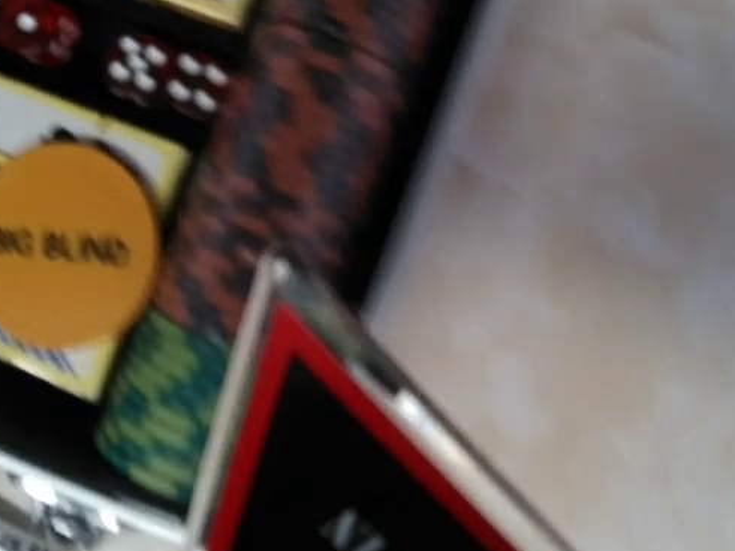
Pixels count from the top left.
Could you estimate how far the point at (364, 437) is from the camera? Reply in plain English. The camera is 80 millimeters from the point at (364, 437).
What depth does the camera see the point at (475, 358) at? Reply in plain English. It's 204 millimeters away.
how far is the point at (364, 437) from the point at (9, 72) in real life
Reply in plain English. Somewhere around 152 millimeters.
